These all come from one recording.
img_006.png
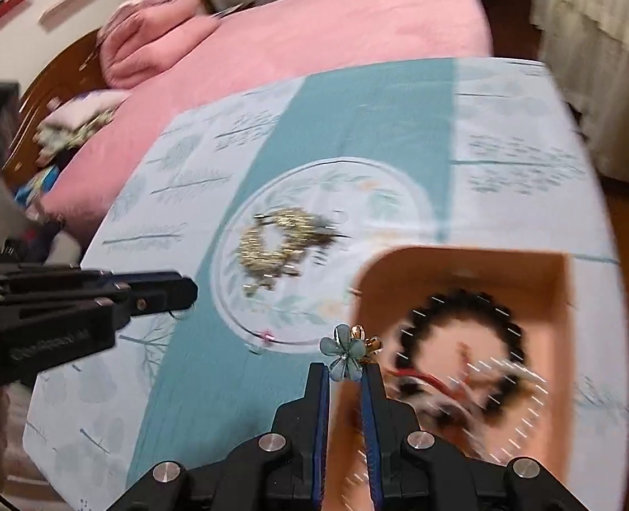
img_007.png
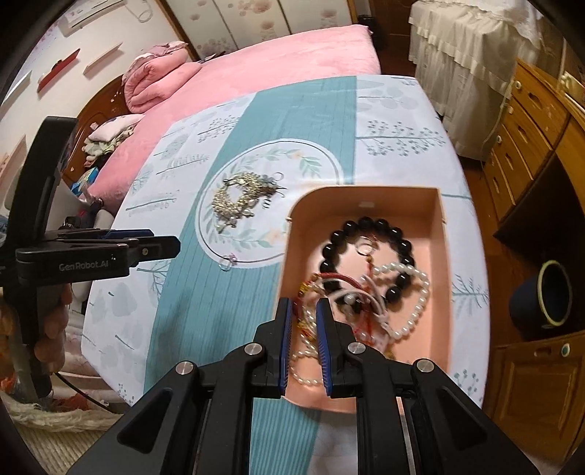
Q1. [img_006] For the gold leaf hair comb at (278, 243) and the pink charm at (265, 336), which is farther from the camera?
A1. the gold leaf hair comb

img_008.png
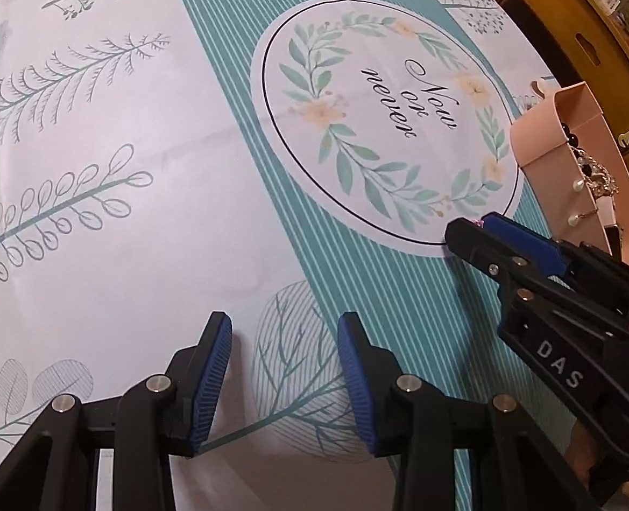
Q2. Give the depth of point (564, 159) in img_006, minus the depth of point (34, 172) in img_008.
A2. 5.3 in

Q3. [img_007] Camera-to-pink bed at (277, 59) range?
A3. 34.4 in

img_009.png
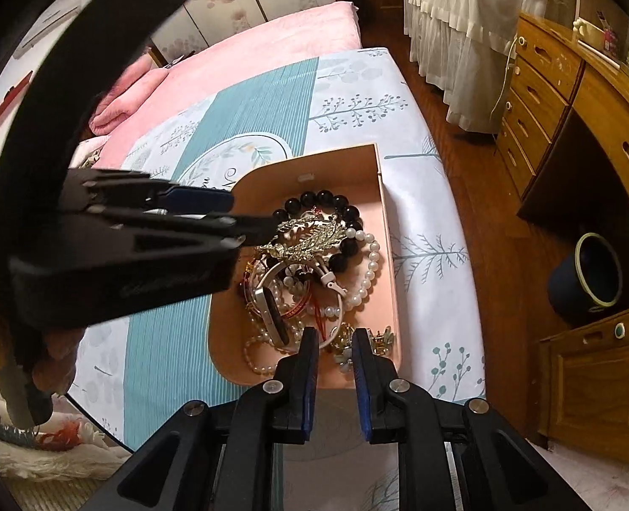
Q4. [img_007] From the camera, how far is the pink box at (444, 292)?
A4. 5.7 in

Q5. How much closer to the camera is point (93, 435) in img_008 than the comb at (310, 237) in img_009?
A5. 4.9 in

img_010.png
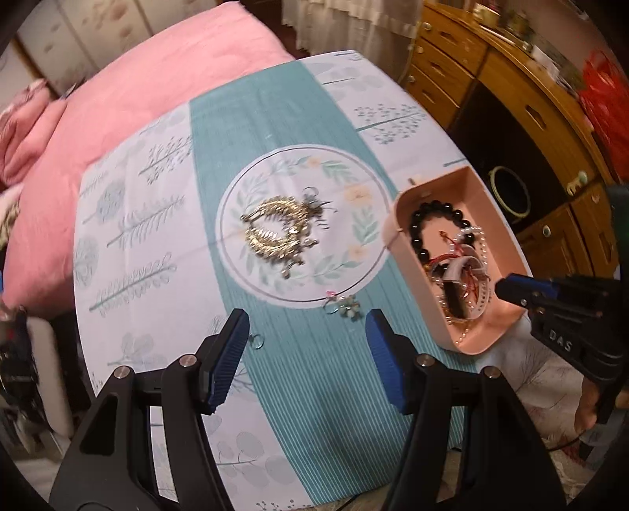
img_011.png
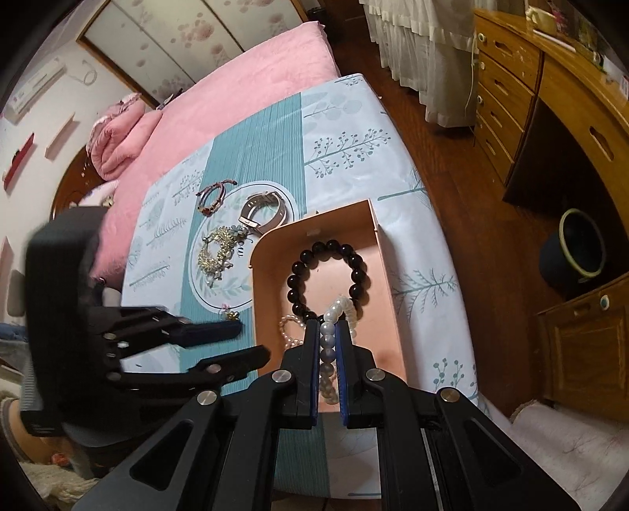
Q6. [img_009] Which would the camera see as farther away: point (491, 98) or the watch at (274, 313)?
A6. point (491, 98)

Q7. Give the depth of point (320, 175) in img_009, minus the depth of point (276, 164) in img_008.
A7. 2.7 in

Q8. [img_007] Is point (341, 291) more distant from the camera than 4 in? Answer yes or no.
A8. yes

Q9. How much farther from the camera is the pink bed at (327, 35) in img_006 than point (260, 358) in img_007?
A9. 33.8 in

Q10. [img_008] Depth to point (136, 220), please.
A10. 5.3 in

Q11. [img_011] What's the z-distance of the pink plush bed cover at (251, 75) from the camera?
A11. 34.5 in

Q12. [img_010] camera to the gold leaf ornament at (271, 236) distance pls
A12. 10.4 in

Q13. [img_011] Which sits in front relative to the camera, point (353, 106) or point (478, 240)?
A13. point (353, 106)

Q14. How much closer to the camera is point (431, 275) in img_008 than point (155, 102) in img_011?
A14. 67.8 in

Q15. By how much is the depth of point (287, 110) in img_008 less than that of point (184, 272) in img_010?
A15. 3.7 in

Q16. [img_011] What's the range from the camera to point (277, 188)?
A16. 12.9 in

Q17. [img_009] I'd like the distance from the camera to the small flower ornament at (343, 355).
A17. 6.8 in

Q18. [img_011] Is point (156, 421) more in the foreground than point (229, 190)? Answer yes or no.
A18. yes

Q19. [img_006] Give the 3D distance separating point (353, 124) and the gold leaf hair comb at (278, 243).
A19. 6.9 in

